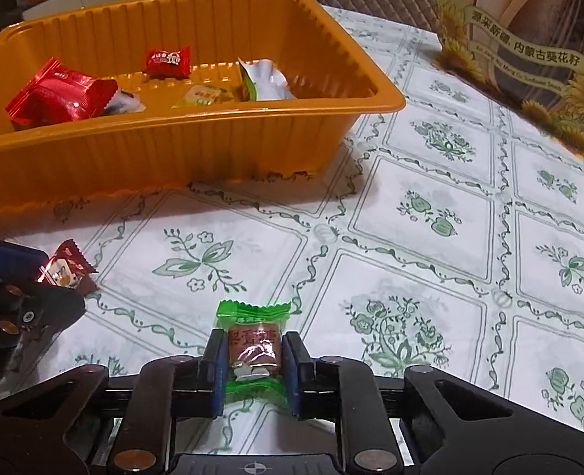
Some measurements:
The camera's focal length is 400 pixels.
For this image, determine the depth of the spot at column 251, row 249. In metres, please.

0.204 m.

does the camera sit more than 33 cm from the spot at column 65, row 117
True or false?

False.

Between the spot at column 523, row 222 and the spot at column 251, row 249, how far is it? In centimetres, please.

17.4 cm.

